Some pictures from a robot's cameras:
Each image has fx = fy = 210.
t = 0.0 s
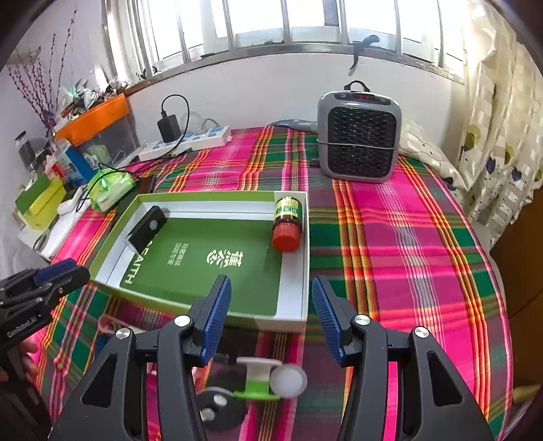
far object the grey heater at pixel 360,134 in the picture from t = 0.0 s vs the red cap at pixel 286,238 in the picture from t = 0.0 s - the grey heater
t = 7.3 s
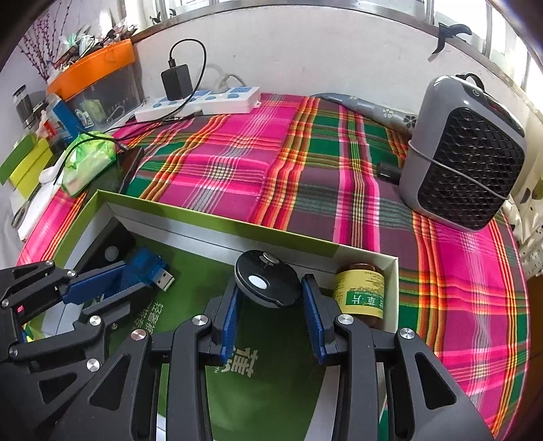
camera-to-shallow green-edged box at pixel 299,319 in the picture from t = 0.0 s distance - 13.7 cm
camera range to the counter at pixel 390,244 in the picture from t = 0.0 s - 20.7 cm
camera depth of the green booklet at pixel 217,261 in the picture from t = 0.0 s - 21.5 cm
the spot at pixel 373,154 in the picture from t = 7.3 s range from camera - 21.9 cm
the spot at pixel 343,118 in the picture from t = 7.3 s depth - 27.8 cm
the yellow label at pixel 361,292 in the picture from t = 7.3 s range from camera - 9.7 cm
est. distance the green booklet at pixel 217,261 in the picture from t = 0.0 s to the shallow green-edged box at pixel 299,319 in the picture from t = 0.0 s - 11.3 cm
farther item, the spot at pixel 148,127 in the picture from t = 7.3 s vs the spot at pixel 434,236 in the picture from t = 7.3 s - the spot at pixel 148,127 in the picture from t = 7.3 s
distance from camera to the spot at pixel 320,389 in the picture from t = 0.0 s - 12.3 cm
